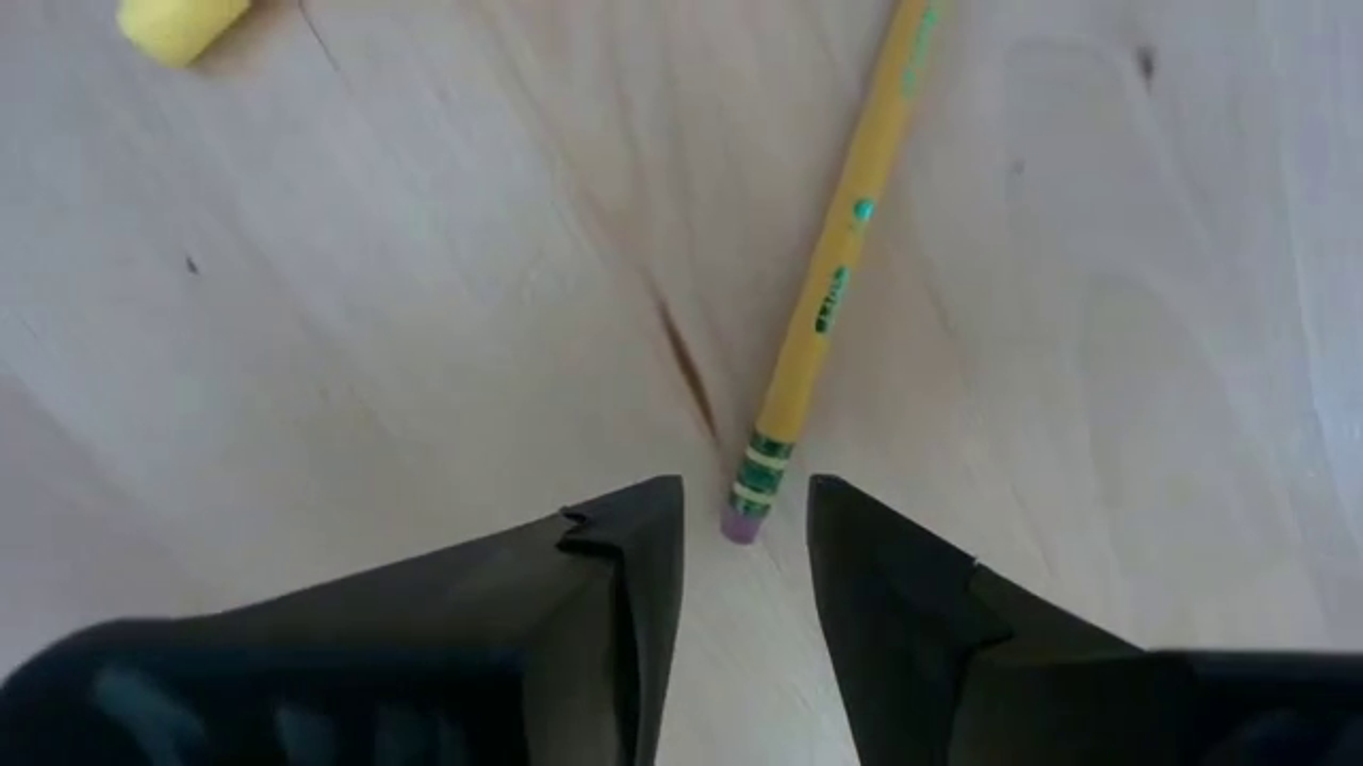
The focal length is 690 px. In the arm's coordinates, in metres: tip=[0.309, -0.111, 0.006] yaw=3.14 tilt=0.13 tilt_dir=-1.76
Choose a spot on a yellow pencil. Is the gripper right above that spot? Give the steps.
Yellow pencil: pixel (829, 301)
Spot straight below the gripper: (745, 488)
Error right in the picture ≈ 0.013 m
Error up in the picture ≈ 0.032 m
Picture right, in the arm's axes = (cos(yaw), sin(yaw)) = (cos(3.14), sin(3.14)) = (-1.000, 0.002)
Picture up, in the arm's axes = (-sin(yaw), cos(yaw)) = (-0.002, -1.000)
Move = error right * picture right + error up * picture up = 0.013 * (-1.000, 0.002) + 0.032 * (-0.002, -1.000) = (-0.013, -0.032) m
New position = tip + move = (0.309, -0.111) + (-0.013, -0.032) = (0.296, -0.143) m
Length of the move = sqrt((-0.013)^2 + (-0.032)^2) = 0.035 m
Lined up (within 0.02 m)? 0.035 >= 0.02, so no
